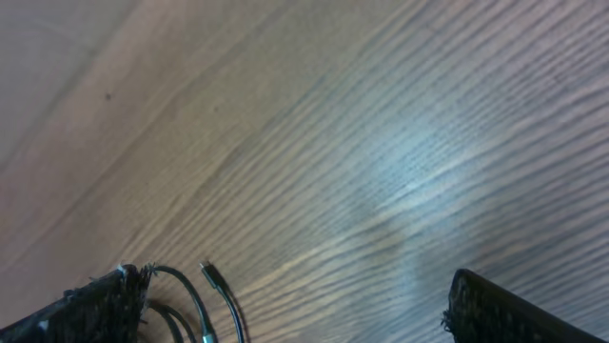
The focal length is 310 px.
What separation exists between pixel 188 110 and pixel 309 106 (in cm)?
14.3

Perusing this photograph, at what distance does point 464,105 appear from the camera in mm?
216

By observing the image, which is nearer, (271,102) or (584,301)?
(584,301)

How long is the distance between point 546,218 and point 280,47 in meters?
0.245

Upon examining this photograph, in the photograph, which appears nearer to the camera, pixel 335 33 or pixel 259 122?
pixel 335 33

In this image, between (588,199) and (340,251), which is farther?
(340,251)

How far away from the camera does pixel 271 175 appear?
0.280 m

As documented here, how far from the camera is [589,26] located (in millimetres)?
190

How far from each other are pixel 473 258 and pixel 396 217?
0.185ft

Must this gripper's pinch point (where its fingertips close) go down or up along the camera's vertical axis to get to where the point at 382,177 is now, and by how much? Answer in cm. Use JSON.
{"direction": "up", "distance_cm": 2.9}

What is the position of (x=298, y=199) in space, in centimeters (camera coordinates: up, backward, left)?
(-2.5, -26.6, 0.3)

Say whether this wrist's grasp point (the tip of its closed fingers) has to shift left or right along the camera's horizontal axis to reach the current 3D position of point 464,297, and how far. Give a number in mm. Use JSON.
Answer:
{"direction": "right", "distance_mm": 46}

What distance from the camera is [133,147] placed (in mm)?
366

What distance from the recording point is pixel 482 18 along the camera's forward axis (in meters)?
0.216

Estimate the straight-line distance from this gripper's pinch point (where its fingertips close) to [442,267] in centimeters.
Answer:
15.8

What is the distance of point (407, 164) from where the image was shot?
230 millimetres

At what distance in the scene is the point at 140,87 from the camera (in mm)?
370

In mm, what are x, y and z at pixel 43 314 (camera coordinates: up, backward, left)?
(-30, -63, 54)

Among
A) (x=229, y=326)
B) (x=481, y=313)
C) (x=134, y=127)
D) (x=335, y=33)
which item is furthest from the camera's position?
(x=134, y=127)

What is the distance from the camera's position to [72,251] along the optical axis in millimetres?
401

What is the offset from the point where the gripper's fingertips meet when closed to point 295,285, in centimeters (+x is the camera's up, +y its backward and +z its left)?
(-6.3, -16.6, 0.5)

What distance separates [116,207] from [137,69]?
0.557 feet

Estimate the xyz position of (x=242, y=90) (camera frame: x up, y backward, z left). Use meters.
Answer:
(0.077, -0.302, 0.058)

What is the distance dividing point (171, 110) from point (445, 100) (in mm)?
277

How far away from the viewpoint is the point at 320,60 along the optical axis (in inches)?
10.56

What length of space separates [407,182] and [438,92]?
0.069m

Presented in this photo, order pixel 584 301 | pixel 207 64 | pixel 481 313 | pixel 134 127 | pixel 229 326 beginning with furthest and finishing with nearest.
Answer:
pixel 134 127 → pixel 207 64 → pixel 229 326 → pixel 584 301 → pixel 481 313
